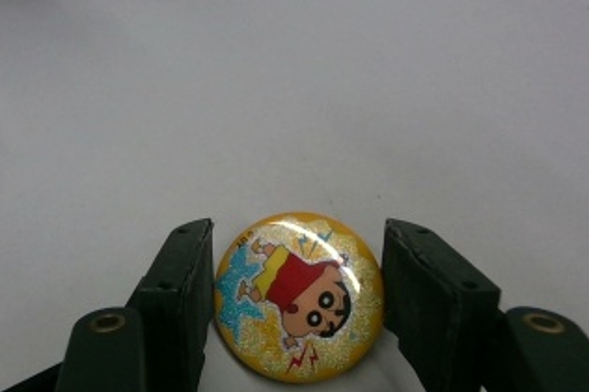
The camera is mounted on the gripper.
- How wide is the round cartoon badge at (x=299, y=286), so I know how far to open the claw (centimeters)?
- Maybe 3.6 centimeters.
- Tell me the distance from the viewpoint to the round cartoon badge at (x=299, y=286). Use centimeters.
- The camera is 8.7 centimeters from the round cartoon badge at (x=299, y=286).
